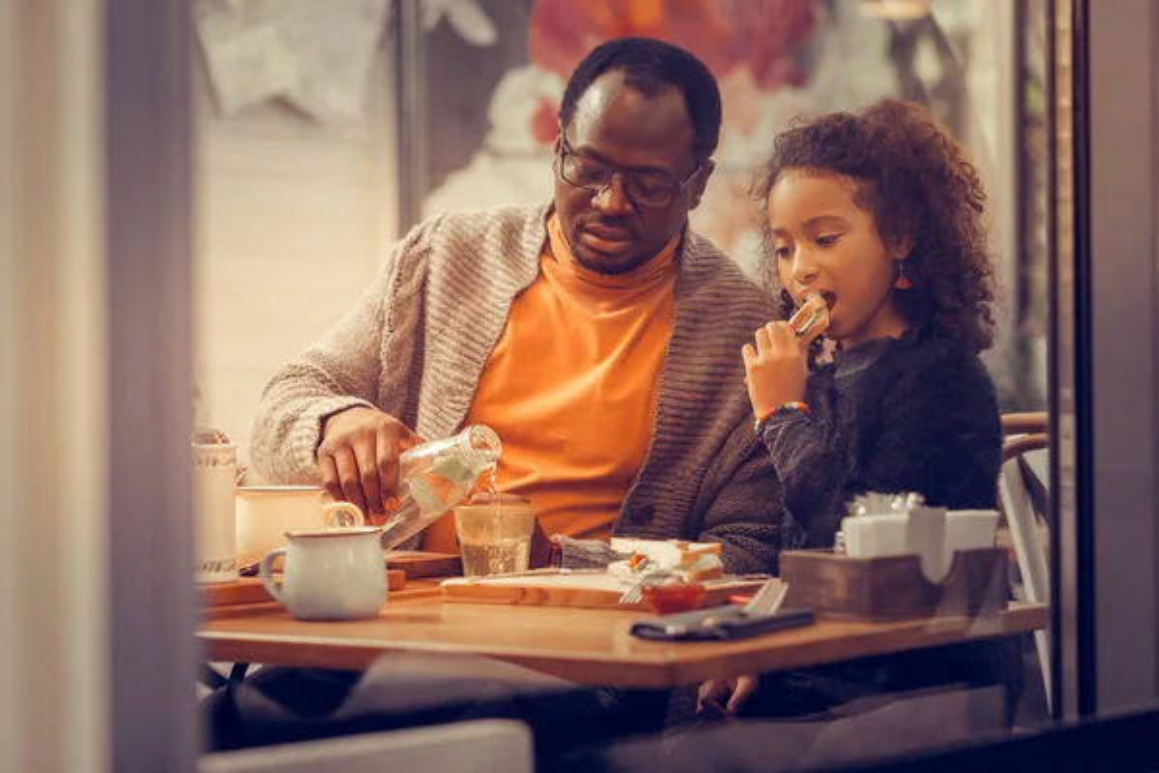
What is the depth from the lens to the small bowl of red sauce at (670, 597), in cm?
222.2
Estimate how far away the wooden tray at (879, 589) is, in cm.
226.3
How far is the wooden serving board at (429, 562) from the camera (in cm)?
245.0
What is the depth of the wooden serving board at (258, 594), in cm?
227.2
